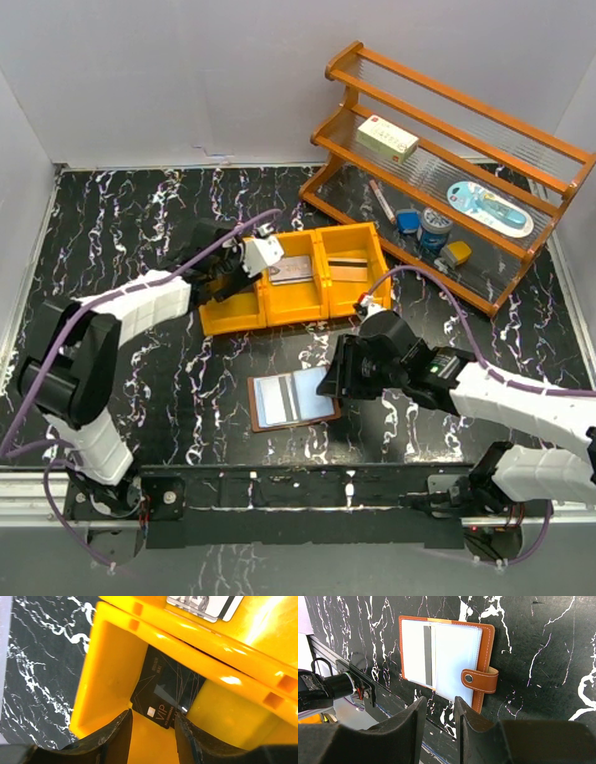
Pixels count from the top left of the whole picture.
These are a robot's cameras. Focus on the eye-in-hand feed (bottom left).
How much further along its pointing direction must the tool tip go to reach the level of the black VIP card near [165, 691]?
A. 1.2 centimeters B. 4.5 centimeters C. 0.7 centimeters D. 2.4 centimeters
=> B. 4.5 centimeters
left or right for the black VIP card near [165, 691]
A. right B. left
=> A. right
